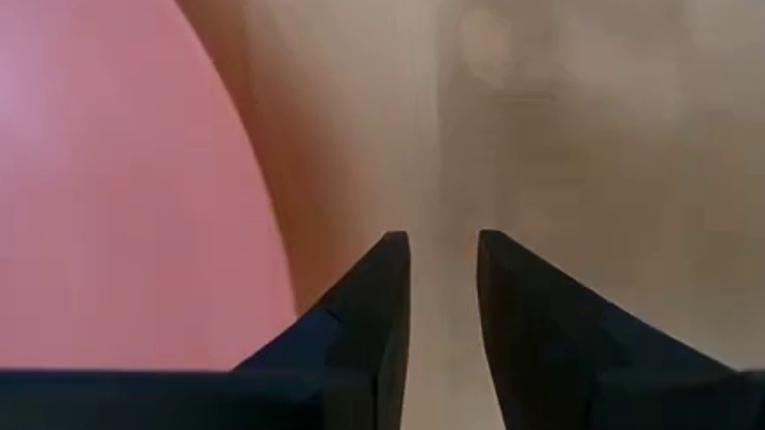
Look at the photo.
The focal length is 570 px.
- Measure the gap from the fingertips to the plate at (11, 154). I need it in metres.
- 0.146 m
